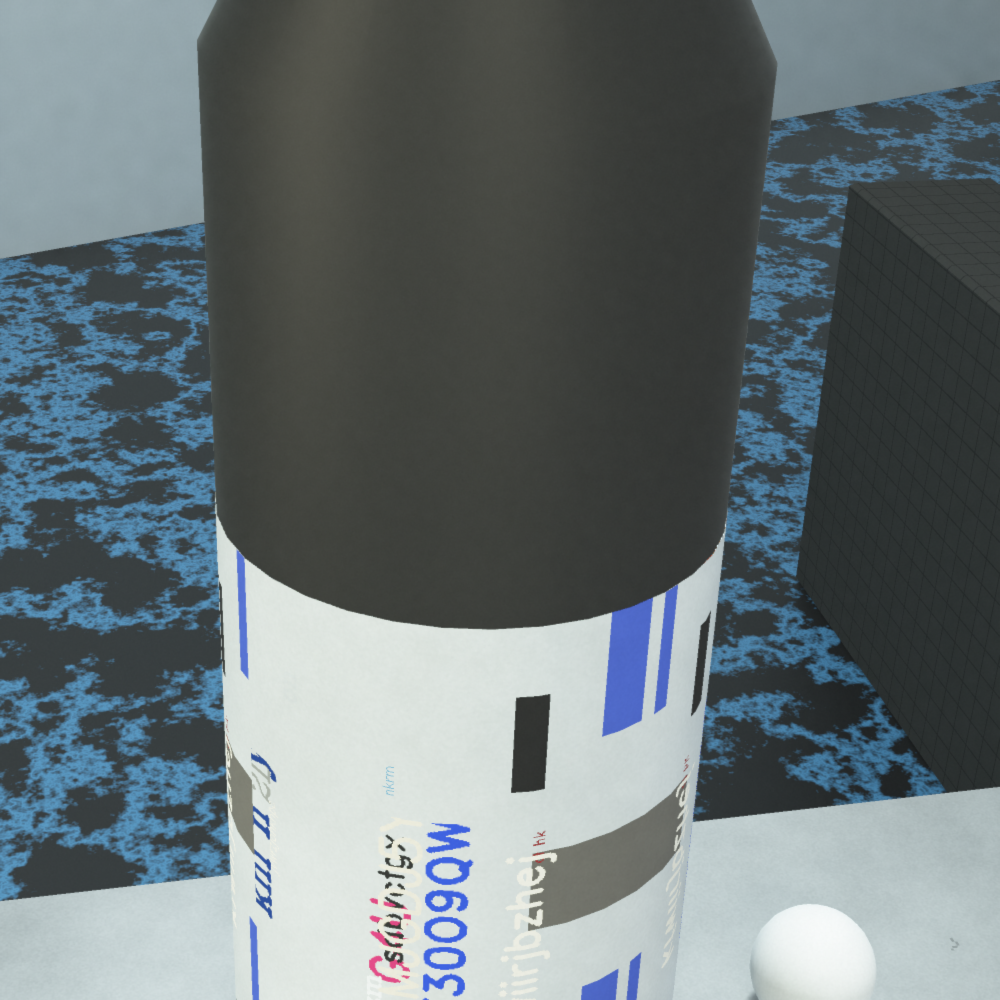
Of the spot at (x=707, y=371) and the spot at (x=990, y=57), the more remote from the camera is the spot at (x=990, y=57).
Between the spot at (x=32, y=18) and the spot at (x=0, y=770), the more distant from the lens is the spot at (x=32, y=18).
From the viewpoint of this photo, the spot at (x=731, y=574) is 2.16 metres away.
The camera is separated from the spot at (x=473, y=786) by 0.29 metres.
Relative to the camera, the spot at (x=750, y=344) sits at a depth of 2.77 metres.
